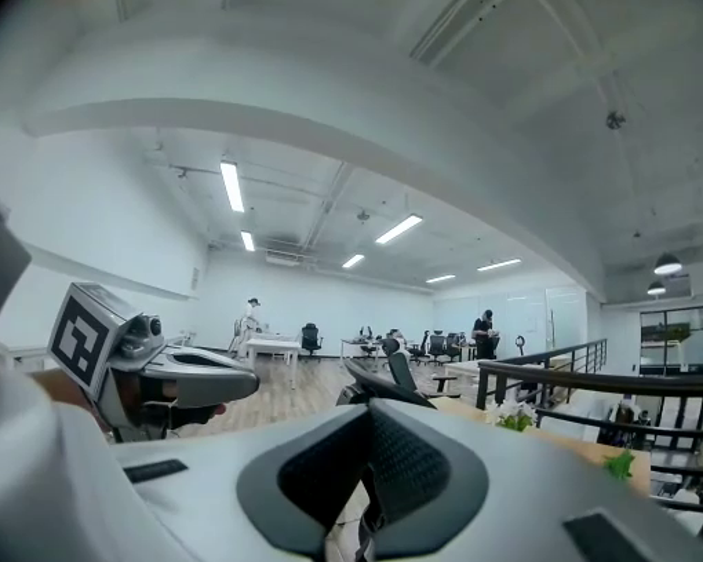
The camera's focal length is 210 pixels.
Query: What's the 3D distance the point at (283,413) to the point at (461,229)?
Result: About 4.730 metres apart.
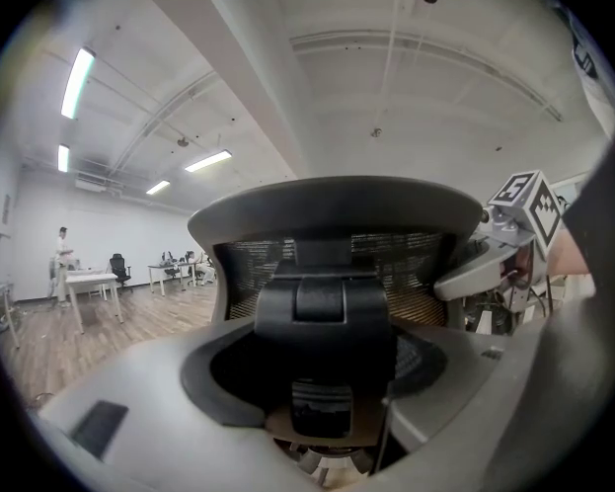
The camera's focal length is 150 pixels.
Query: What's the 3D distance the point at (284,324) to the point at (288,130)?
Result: About 1.501 metres apart.
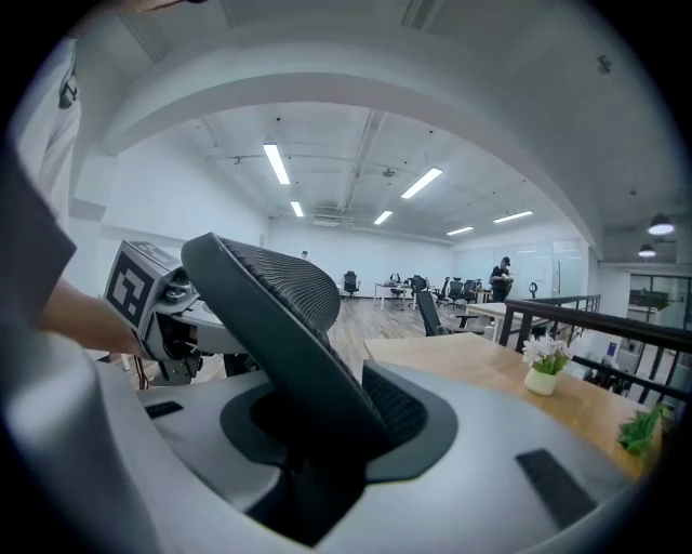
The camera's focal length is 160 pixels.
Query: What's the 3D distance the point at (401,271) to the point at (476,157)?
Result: About 3.950 metres apart.
